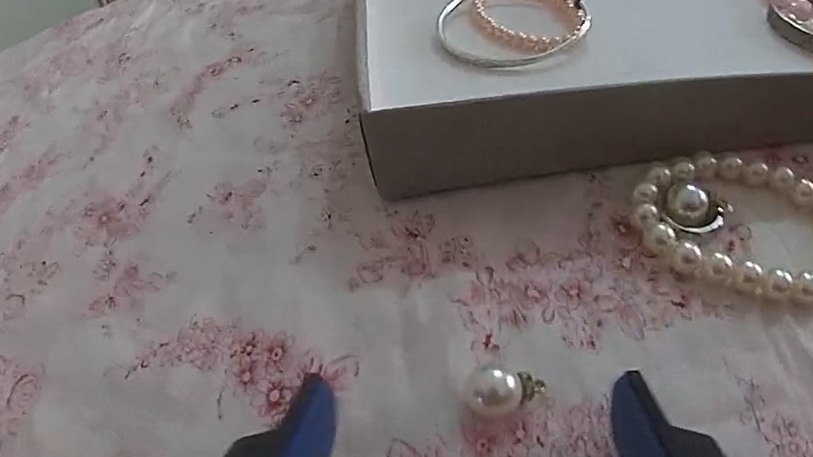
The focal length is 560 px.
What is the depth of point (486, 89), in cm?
21.5
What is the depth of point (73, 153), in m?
0.218
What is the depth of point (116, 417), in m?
0.131
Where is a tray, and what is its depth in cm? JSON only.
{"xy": [616, 97], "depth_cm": 15.8}
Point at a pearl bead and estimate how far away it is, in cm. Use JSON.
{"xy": [494, 391], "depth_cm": 12.6}
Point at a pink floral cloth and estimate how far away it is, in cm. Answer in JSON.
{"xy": [98, 266], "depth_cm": 16.9}
